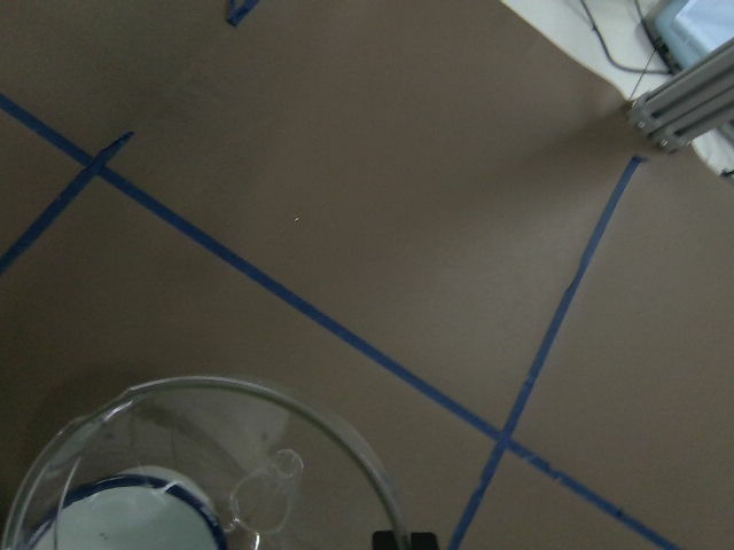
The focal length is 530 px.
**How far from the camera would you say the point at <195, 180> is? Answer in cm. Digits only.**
39.3

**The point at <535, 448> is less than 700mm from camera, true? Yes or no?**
yes

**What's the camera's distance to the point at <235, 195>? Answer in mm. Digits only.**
390

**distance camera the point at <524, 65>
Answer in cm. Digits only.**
44.1

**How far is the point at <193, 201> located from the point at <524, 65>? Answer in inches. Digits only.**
11.4

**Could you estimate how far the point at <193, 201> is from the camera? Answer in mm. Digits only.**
392

